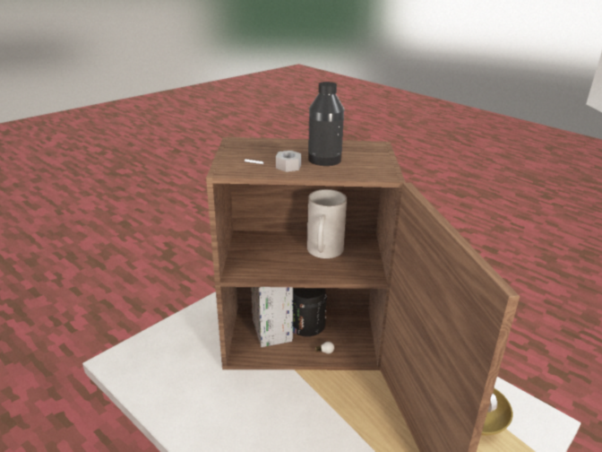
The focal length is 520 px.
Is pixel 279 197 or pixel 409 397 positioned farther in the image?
pixel 279 197

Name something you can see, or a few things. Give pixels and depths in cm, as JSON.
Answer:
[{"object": "bottle", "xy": [325, 126], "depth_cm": 83.7}, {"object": "mug", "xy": [326, 223], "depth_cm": 95.5}, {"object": "jar", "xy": [309, 311], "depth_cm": 105.4}, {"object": "box", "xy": [272, 314], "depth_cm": 103.3}]

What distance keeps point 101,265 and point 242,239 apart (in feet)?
6.261

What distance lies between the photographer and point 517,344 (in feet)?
7.291

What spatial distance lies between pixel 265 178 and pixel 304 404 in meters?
0.427

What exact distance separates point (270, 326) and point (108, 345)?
141.1 cm

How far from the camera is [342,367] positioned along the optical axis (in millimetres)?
1021

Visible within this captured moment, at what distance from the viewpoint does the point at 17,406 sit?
1.935 meters

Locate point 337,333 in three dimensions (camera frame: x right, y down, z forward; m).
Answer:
(0.078, 0.229, 1.106)

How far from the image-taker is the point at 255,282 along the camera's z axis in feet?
3.023

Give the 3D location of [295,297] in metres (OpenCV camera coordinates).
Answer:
(-0.011, 0.145, 1.054)

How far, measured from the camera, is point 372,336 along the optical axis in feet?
3.596

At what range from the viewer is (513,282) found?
2.624 meters

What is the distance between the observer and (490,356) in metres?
0.611

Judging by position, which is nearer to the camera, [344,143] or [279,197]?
[344,143]

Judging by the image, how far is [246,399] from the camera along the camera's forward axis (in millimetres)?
962

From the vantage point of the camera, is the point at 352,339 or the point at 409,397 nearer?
the point at 409,397

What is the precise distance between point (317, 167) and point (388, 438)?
0.481 meters
